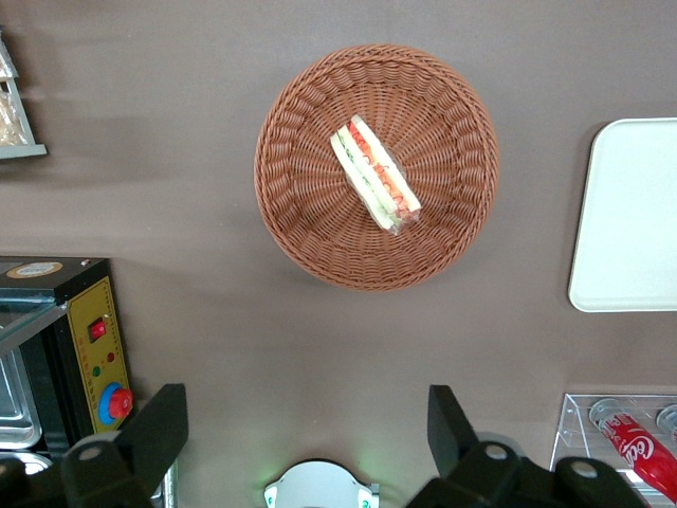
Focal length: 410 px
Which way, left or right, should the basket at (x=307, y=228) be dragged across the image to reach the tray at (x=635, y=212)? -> right
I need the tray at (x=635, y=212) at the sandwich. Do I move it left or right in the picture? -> left
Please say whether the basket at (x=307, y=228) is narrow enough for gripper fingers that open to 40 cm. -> yes
